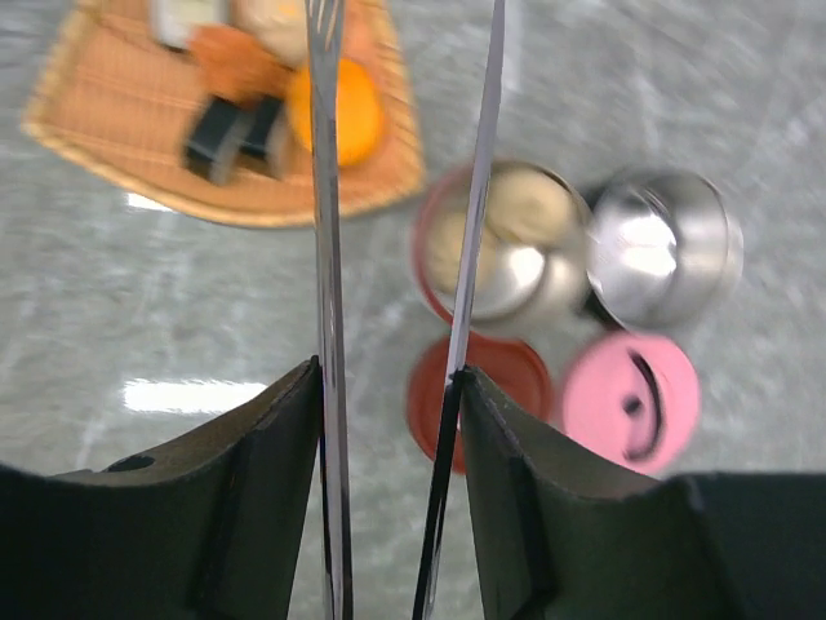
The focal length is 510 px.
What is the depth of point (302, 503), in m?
0.124
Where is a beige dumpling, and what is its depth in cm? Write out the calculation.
Position in the image: (532, 209)
Opposite edges: (488, 202), (574, 212)
Size in the image = √((574 - 488)² + (212 - 202)²) = 87 px
True size ≈ 5.3 cm
Depth = focal length × true size / size in the image = 510 × 5.3 / 87 = 31.1 cm
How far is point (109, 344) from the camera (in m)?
0.342
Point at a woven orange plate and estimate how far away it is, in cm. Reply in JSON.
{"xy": [116, 102], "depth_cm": 30.6}
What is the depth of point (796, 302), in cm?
45.0
